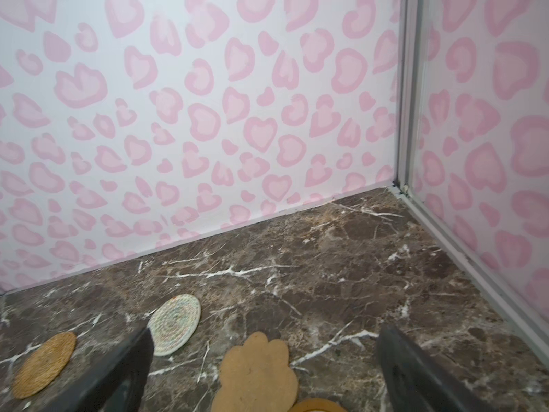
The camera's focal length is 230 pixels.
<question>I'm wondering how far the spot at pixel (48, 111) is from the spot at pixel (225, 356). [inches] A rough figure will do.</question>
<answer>The spot at pixel (225, 356) and the spot at pixel (48, 111) sit about 21 inches from each other.</answer>
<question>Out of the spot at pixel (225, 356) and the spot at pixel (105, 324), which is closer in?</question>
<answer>Of the two, the spot at pixel (225, 356) and the spot at pixel (105, 324), the one nearest the camera is the spot at pixel (225, 356).</answer>
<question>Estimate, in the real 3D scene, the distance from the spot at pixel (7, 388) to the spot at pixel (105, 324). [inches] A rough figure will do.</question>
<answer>The vector from the spot at pixel (7, 388) to the spot at pixel (105, 324) has a length of 7 inches.</answer>
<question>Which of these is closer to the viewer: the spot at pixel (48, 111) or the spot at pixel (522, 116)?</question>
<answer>Out of the spot at pixel (48, 111) and the spot at pixel (522, 116), closest to the camera is the spot at pixel (522, 116).</answer>
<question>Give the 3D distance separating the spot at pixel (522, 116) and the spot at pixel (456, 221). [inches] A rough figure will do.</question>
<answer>The spot at pixel (456, 221) lies at a distance from the spot at pixel (522, 116) of about 8 inches.</answer>
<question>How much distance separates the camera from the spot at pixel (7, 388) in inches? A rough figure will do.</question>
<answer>From where the picture was taken, the spot at pixel (7, 388) is about 16 inches away.</answer>
